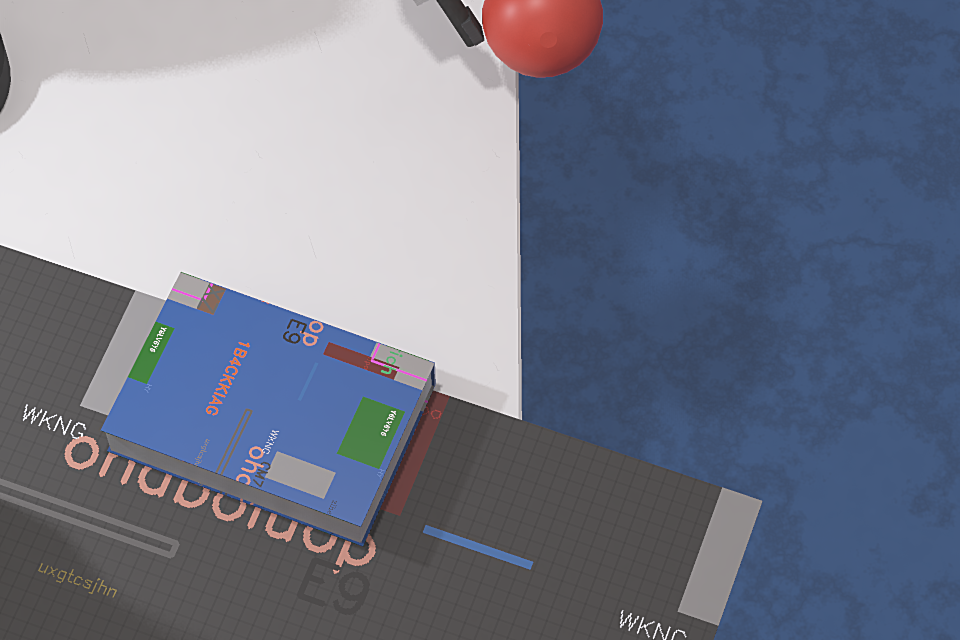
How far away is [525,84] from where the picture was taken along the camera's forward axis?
2.77m

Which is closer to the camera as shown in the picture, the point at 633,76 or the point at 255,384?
the point at 255,384

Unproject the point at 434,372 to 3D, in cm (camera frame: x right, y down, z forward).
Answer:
(-2.9, 3.3, 173.0)

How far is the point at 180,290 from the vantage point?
1.74 meters

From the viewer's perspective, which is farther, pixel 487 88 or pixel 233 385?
pixel 487 88

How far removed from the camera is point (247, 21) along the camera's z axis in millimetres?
1875

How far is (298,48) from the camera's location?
1865 mm

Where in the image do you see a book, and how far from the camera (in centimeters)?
(270, 408), 170.6 centimeters

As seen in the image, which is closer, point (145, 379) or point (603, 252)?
point (145, 379)

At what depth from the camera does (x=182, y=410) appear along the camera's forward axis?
5.595ft

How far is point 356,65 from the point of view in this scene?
6.098ft

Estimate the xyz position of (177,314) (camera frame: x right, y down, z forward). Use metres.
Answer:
(-0.190, -0.003, 1.735)

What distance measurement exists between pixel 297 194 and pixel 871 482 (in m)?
0.93

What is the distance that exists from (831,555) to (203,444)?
988 millimetres

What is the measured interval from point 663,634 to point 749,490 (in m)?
0.91

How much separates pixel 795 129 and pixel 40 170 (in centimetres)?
110.6

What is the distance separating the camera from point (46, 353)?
5.773 feet

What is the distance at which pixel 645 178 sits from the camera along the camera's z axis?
272.0 centimetres
